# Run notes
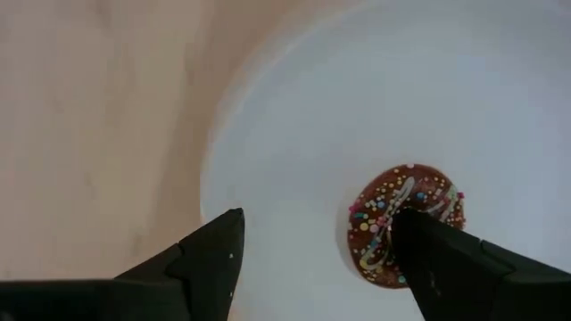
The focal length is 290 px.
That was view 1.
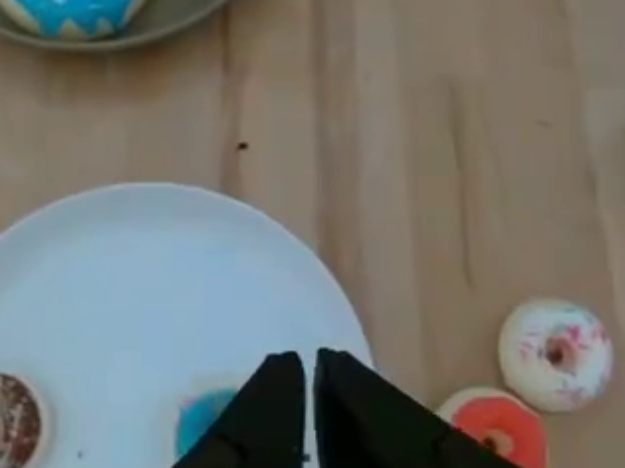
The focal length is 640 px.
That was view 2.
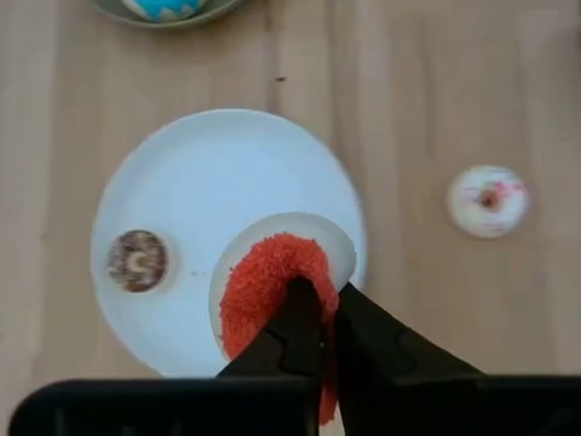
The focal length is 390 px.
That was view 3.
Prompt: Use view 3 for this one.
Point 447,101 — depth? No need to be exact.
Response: Approx. 30cm.

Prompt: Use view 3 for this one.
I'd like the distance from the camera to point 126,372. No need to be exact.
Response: Approx. 29cm.

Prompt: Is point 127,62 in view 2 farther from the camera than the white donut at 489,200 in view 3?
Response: Yep.

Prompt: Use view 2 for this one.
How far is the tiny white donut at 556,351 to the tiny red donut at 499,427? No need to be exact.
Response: Approx. 5cm.

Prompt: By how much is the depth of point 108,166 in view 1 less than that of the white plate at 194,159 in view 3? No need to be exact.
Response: 15cm.

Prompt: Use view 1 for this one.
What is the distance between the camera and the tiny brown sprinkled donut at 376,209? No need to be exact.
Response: Approx. 10cm.

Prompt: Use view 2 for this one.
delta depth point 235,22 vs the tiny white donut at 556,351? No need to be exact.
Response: Approx. 5cm.

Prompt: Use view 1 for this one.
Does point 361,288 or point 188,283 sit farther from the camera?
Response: Point 361,288.

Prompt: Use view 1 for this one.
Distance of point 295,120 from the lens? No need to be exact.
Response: Approx. 12cm.

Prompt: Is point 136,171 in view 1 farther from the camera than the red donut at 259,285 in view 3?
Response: Yep.

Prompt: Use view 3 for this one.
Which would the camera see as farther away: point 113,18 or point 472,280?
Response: Point 113,18.

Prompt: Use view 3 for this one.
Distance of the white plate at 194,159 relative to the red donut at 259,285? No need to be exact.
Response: Approx. 22cm.

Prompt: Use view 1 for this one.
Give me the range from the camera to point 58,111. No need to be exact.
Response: Approx. 15cm.

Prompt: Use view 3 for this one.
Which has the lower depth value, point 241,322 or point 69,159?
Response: Point 241,322.

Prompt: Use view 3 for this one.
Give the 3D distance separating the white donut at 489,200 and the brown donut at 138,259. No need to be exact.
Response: Approx. 25cm.

